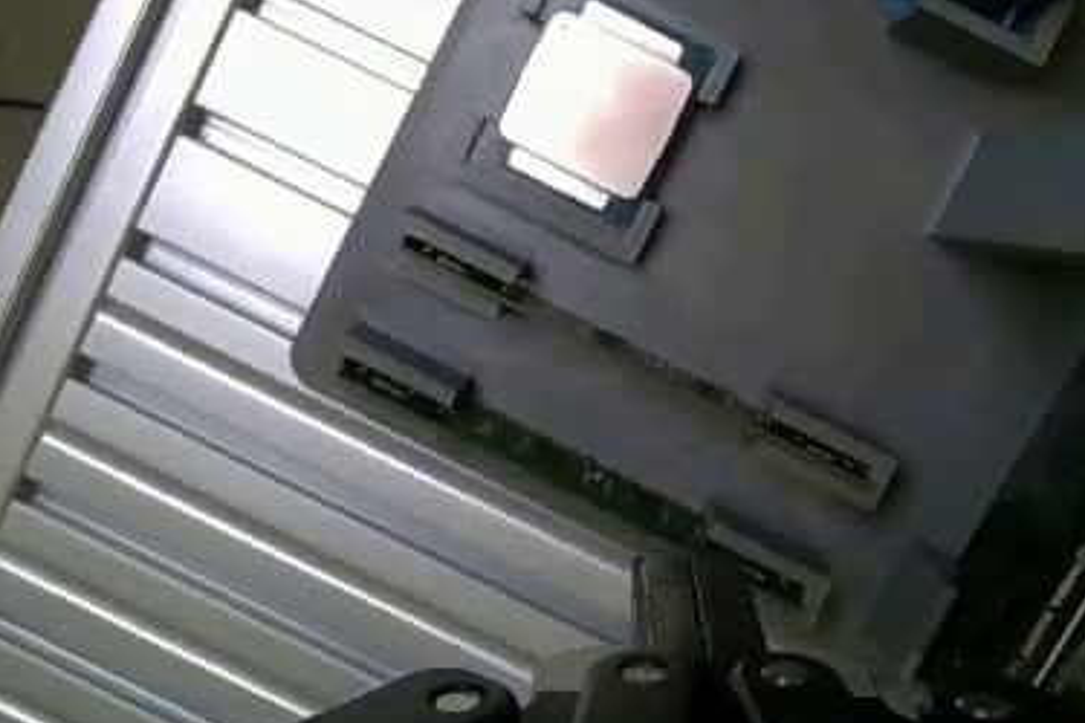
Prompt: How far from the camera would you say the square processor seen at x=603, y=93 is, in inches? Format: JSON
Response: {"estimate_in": 11.8}

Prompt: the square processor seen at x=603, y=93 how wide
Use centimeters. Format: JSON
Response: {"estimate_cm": 4.2}

